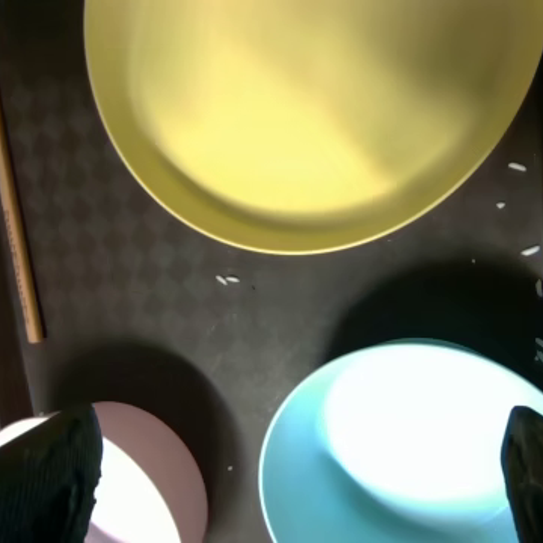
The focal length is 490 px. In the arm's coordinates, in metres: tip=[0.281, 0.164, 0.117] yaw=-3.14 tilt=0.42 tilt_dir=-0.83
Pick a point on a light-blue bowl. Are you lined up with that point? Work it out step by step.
Light-blue bowl: pixel (382, 451)
Where the gripper would land: (378, 317)
Error right in the image ≈ 0.003 m
Error up in the image ≈ -0.062 m
Image right, in the arm's axes = (cos(yaw), sin(yaw)) = (cos(-3.14), sin(-3.14)) = (-1.000, -0.002)
Image up, in the arm's axes = (-sin(yaw), cos(yaw)) = (0.002, -1.000)
Move = error right · image right + error up · image up = 0.003 · (-1.000, -0.002) + (-0.062) · (0.002, -1.000) = (-0.003, 0.062) m
New position = tip + move = (0.281, 0.164) + (-0.003, 0.062) = (0.278, 0.226) m
Distance to move = √((-0.003)² + 0.062²) = 0.062 m
Lined up (within 0.02 m)? 0.062 ≥ 0.02, so no
